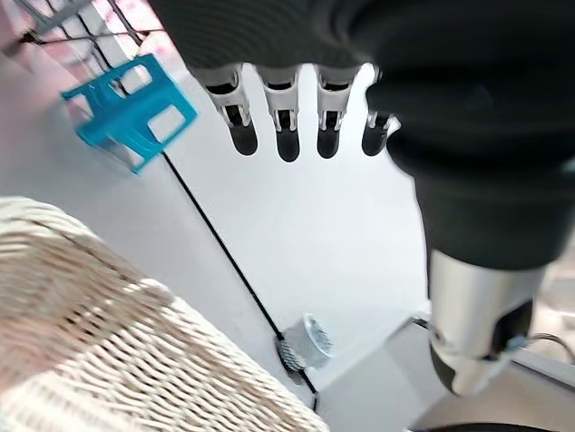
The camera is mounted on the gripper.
Question: Depth check: which is nearer the camera, pixel (214, 51) or pixel (117, 401)?
Answer: Pixel (214, 51).

Question: Tell me the distance from the camera to pixel (107, 125). Roughly is fine.
Answer: 42 in.

Question: Depth to pixel (356, 302), please. Roughly is fine.
Answer: 74 in.

Question: From pixel (214, 51), how far is pixel (107, 125)? Roughly is fine.
Answer: 47 in.

Question: Out of pixel (385, 306) and pixel (475, 148), which one is the farther away?
Answer: Pixel (385, 306).

